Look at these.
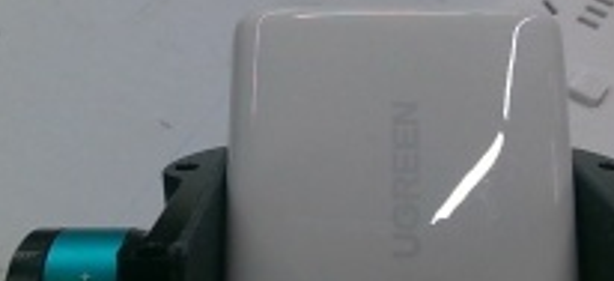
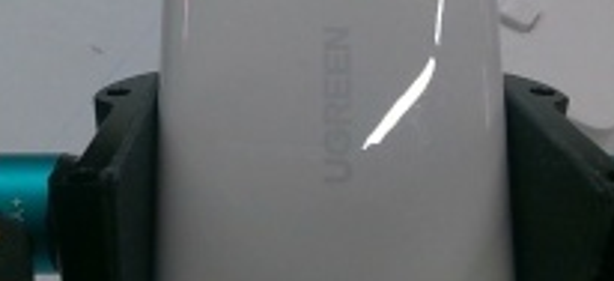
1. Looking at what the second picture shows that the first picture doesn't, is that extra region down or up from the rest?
Down.
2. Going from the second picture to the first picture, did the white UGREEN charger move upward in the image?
No.
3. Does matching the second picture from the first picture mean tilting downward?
Yes.
